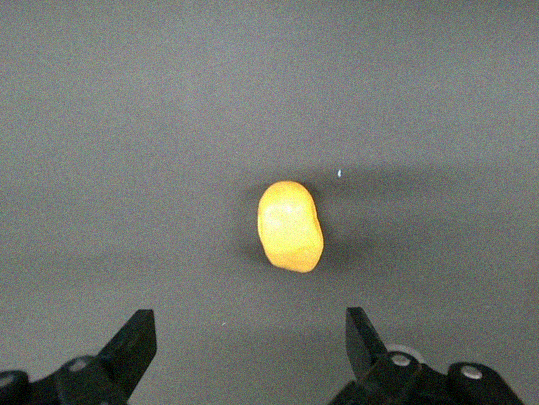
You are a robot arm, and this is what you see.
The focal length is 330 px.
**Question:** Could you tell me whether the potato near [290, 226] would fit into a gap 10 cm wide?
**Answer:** Yes

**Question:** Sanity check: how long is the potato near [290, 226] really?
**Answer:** 8.8 cm

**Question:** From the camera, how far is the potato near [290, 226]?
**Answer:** 29.4 cm

